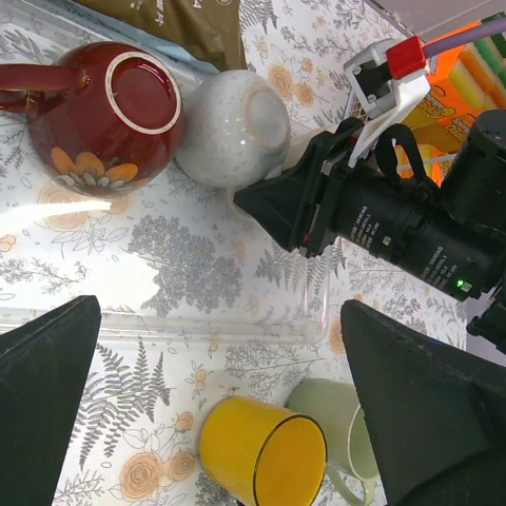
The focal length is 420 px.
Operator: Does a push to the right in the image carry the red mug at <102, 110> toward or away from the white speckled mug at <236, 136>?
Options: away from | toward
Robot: toward
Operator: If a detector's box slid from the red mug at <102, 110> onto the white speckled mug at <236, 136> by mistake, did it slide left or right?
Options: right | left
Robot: right
